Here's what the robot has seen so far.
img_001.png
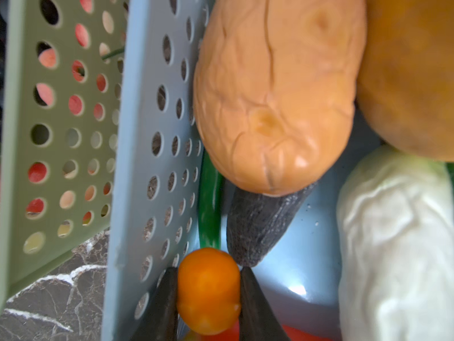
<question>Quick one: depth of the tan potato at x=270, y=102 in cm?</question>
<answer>Approx. 5.5 centimeters</answer>
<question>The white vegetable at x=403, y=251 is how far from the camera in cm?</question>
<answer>Approx. 8.1 centimeters</answer>
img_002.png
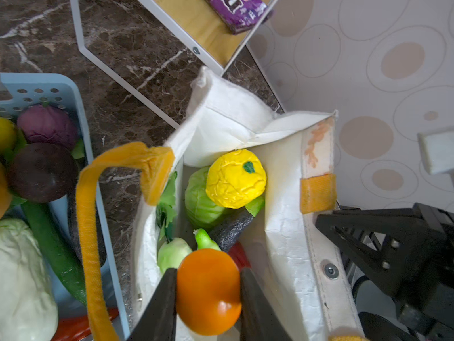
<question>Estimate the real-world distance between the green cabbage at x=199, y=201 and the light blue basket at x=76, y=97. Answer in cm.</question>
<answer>Approx. 19.0 centimeters</answer>
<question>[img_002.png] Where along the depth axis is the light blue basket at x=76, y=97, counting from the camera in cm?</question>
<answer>Approx. 20.3 centimeters</answer>
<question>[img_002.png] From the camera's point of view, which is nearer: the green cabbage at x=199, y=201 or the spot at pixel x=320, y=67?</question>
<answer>The green cabbage at x=199, y=201</answer>
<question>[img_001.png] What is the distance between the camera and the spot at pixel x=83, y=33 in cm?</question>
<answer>Approx. 8.4 centimeters</answer>
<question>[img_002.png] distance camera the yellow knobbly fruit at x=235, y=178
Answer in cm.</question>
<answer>Approx. 21.4 centimeters</answer>
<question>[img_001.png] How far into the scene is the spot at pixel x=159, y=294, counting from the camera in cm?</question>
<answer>Approx. 7.2 centimeters</answer>
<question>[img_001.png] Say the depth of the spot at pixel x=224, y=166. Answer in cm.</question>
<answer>Approx. 6.9 centimeters</answer>
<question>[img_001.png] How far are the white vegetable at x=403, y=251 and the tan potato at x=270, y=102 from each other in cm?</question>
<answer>Approx. 7.7 centimeters</answer>
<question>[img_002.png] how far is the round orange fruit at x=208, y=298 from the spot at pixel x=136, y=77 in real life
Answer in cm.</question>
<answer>Approx. 36.2 centimeters</answer>
